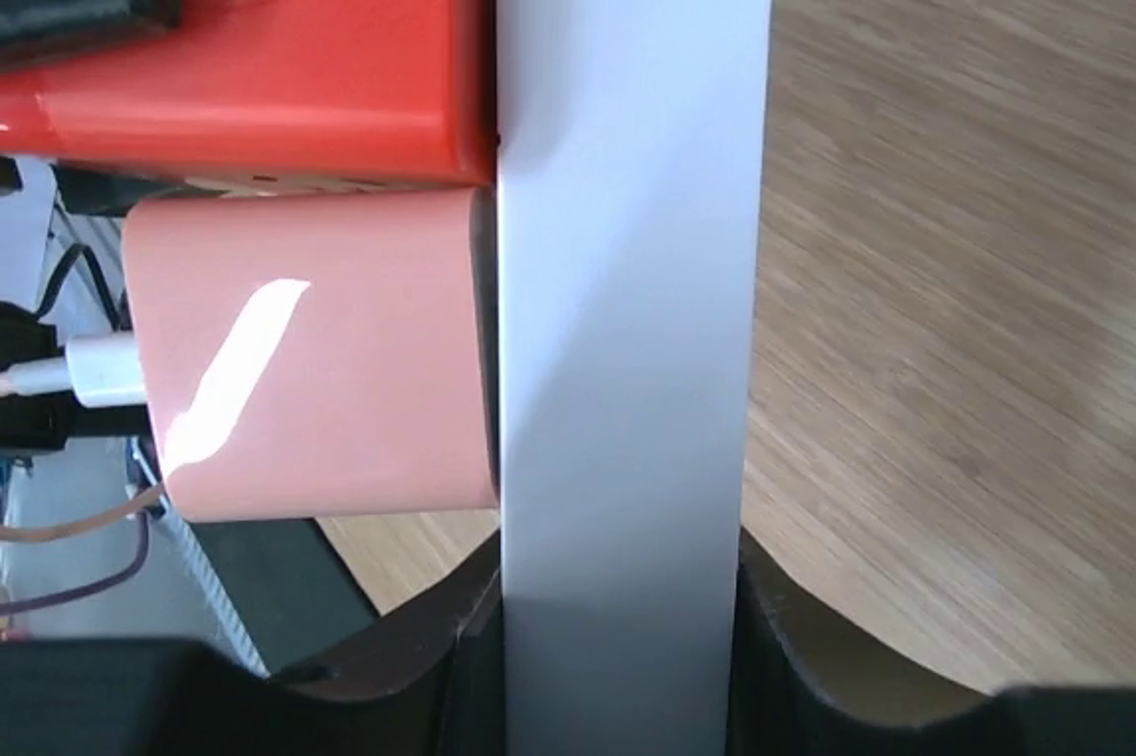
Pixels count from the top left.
<question>If you read the photo like a line of Hebrew text, does the pink adapter plug located at (x=317, y=355) come before or after the middle?
(1) before
(2) after</question>
<answer>(2) after</answer>
<question>Trading the positions of the pink adapter plug located at (x=317, y=355) and the white block located at (x=624, y=365), which of them, the pink adapter plug located at (x=317, y=355) or the white block located at (x=624, y=365), moves to the left?
(1) the pink adapter plug
(2) the white block</question>
<answer>(2) the white block</answer>
